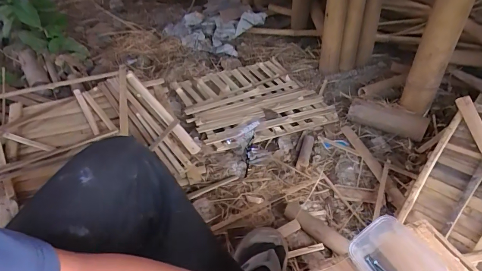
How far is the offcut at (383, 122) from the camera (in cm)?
117.9
